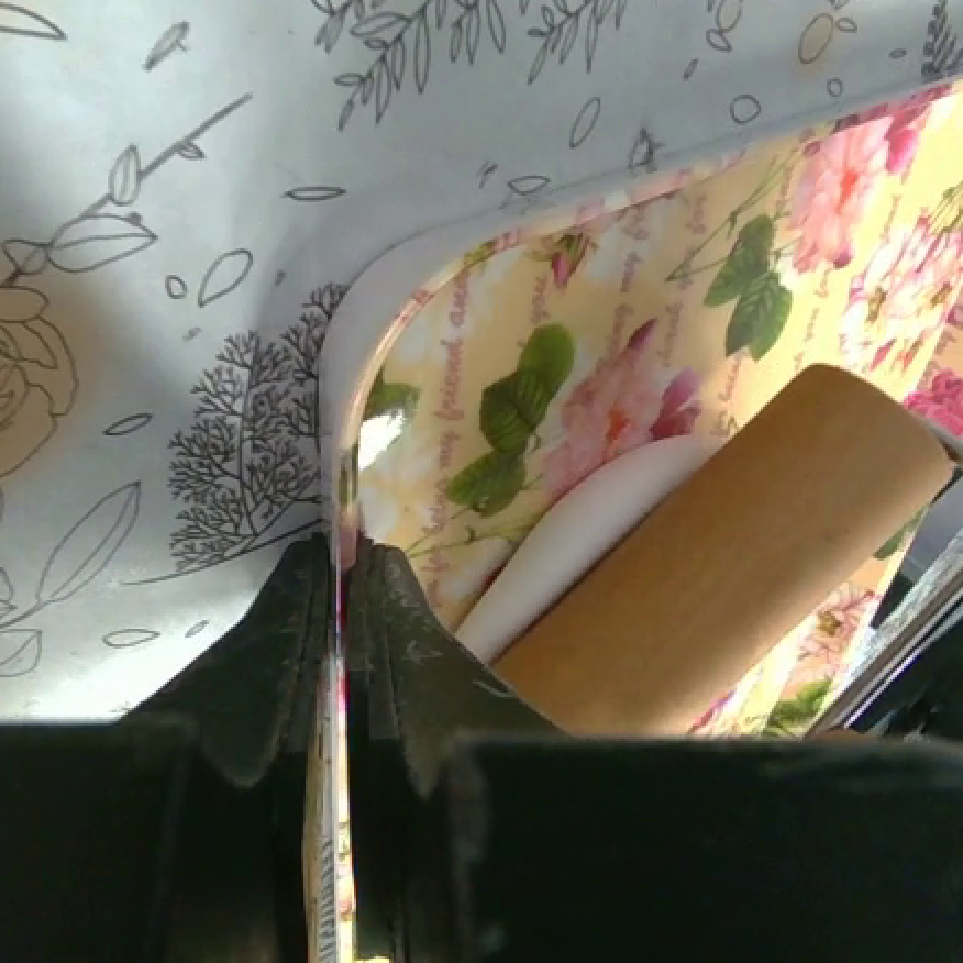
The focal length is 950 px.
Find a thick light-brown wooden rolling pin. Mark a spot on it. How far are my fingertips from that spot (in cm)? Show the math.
Where the fingertips would meet: at (349, 564), depth ≈ 14.9 cm
Thick light-brown wooden rolling pin: at (821, 478), depth ≈ 16.2 cm
Forward = object depth − fingertip depth = 16.2 − 14.9 = 1.3 cm
Right of the fingertips ≈ 8.1 cm
Down from the fingertips ≈ -1.3 cm
Total distance = √(forward² + right² + down²) = √(1.3² + 8.1² + (-1.3)²) = 8.3 cm
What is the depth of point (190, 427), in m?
0.124
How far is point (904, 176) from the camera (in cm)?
19.1
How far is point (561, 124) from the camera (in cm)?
13.4
